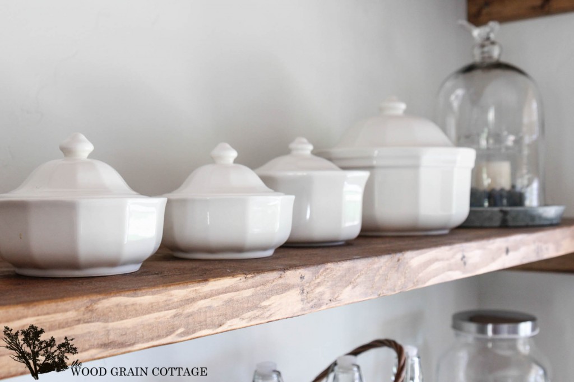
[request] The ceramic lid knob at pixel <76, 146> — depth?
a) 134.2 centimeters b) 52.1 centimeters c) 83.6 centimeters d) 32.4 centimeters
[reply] c
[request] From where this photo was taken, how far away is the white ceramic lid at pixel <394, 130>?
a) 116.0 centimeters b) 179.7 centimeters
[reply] a
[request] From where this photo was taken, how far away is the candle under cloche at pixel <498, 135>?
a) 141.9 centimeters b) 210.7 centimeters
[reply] a
